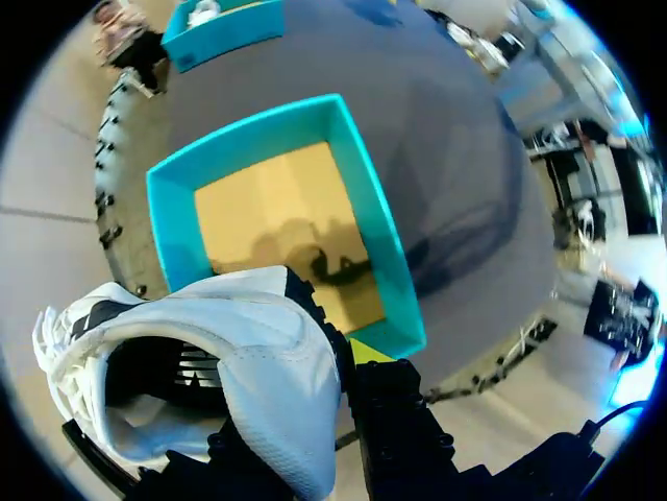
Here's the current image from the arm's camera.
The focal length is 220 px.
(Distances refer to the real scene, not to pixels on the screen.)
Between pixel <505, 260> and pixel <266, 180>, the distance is 23.1 inches.
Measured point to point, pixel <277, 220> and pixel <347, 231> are 4.9 inches apart.
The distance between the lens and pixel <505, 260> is 17.1 inches.
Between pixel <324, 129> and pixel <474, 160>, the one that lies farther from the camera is pixel <474, 160>.
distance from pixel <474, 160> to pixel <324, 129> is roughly 14.6 inches
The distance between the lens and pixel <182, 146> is 14.0 inches.
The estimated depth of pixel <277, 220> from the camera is 14.8 inches.
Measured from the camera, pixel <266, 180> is 14.6 inches away.
